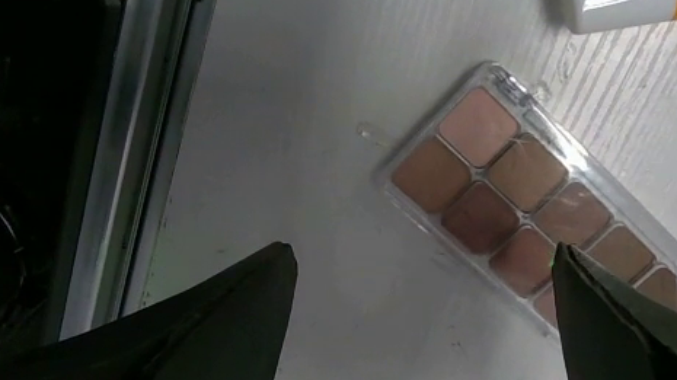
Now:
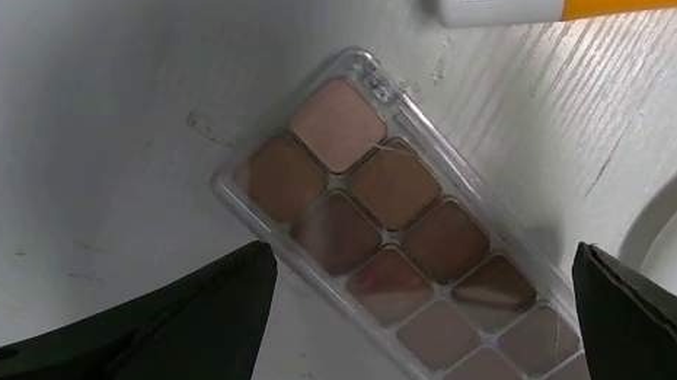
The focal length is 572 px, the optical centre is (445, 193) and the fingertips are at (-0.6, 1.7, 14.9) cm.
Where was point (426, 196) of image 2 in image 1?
[555, 180]
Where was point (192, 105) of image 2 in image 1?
[361, 116]
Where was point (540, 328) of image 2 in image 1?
[660, 288]
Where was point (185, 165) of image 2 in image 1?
[354, 168]
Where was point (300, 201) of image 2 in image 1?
[448, 193]
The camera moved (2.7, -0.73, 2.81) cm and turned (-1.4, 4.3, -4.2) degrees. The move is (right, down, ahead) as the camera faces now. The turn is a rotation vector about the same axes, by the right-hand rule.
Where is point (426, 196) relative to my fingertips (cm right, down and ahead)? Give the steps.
In image 1: (555, 180)
Lens distortion: small
Corrected for the turn = (555, 180) rotated by (1.4, -4.3, 4.2) degrees = (512, 173)
Shift in x = 512 − 426 = 86 px
Pixels from centre = 512 − 445 = 67 px
Depth = (focal length × move right − pixels from centre × move ahead) / shift = (572 × 2.7 − 67 × 2.81) / 86 = (1544.4 − 188.27) / 86 = 1356.13 / 86 = 15.8 cm
Right of the camera = (x − centre x) × depth / focal length = (426 − 445) × 15.8 / 572 = -0.5 cm
Down from the camera = (y − centre y) × depth / focal length = (196 − 193) × 15.8 / 572 = 0.1 cm
Offset = (right, down, depth) − fingertips = (-0.5, 0.1, 15.8) − (-0.6, 1.7, 14.9) = (0.1, -1.6, 0.9) cm
Between the fingers? no
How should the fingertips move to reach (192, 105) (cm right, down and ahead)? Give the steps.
In image 1: (361, 116)
Lens distortion: small
Corrected for the turn = (361, 116) rotated by (1.4, -4.3, 4.2) degrees = (323, 93)
Shift in x = 323 − 192 = 131 px
Pixels from centre = 323 − 445 = -122 px
Depth = (focal length × move right − pixels from centre × move ahead) / shift = (572 × 2.7 − (-122) × 2.81) / 131 = (1544.4 − (-342.82)) / 131 = 1887.22 / 131 = 14.4 cm
Right of the camera = (x − centre x) × depth / focal length = (192 − 445) × 14.4 / 572 = -6.4 cm
Down from the camera = (y − centre y) × depth / focal length = (105 − 193) × 14.4 / 572 = -2.2 cm
Offset = (right, down, depth) − fingertips = (-6.4, -2.2, 14.4) − (-0.6, 1.7, 14.9) = (-5.8, -3.9, -0.5) cm
Between the fingers? no
